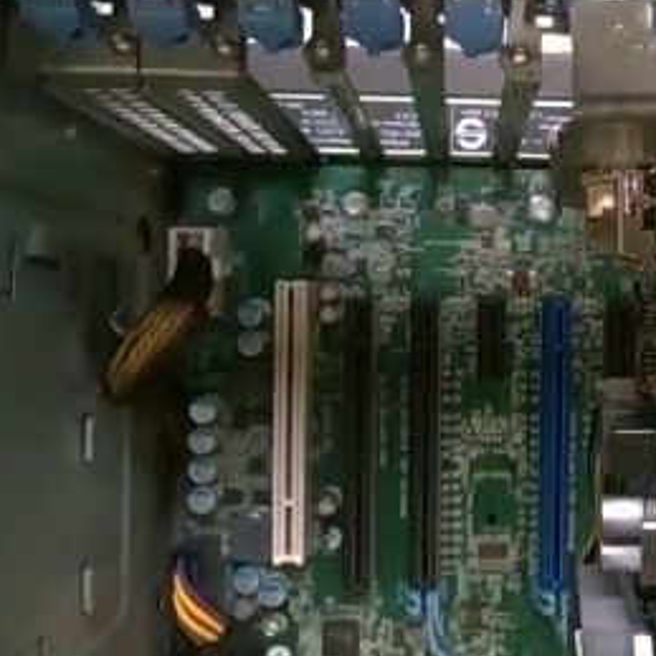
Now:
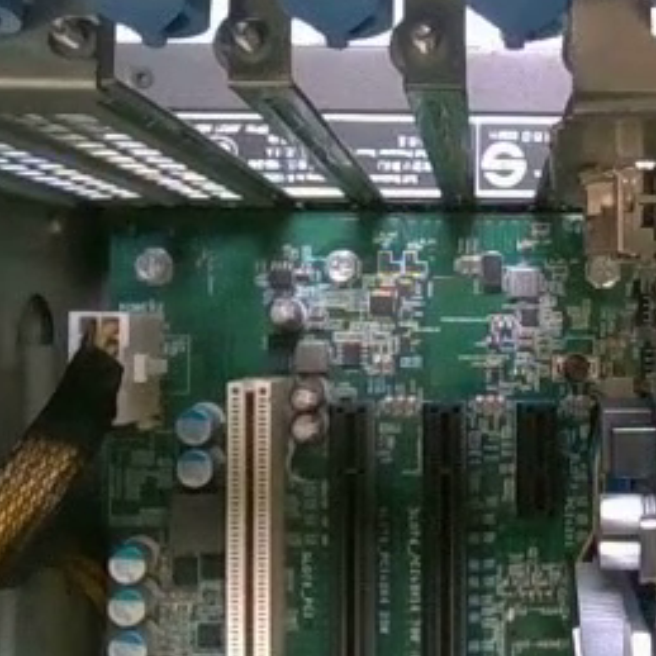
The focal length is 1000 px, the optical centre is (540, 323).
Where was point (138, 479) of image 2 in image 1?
[208, 352]
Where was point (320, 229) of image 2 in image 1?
[339, 177]
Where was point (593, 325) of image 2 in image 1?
[533, 248]
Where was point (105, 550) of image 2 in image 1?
[185, 401]
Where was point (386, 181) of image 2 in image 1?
[387, 143]
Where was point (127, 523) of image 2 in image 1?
[200, 383]
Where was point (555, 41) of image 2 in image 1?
[495, 54]
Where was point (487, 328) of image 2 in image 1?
[457, 249]
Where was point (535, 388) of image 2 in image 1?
[491, 292]
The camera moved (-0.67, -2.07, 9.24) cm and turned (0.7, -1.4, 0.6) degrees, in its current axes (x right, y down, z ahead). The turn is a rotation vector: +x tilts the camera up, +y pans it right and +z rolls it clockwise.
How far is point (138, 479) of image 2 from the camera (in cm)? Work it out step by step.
Match in image 1: (208, 352)
Lens distortion: small
Corrected for the turn = (208, 352) rotated by (-0.7, 1.4, -0.6) degrees = (235, 367)
Parallax in y = 367 - 479 = -112 px
Pixels from centre = 367 - 323 = 44 px
Depth = (focal length × move down - pixels from centre × move ahead) / parallax = (1000 × (-2.07) - 44 × 9.24) / (-112) = (-2070 - 406.56) / (-112) = -2476.56 / (-112) = 22.1 cm
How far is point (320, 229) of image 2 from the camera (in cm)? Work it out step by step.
Match in image 1: (339, 177)
Lens distortion: small
Corrected for the turn = (339, 177) rotated by (-0.7, 1.4, -0.6) degrees = (363, 192)
Parallax in x = 363 - 320 = 43 px
Pixels from centre = 363 - 540 = -177 px
Depth = (focal length × move right - pixels from centre × move ahead) / parallax = (1000 × (-0.67) - (-177) × 9.24) / 43 = (-670 - (-1635.48)) / 43 = 965.48 / 43 = 22.5 cm
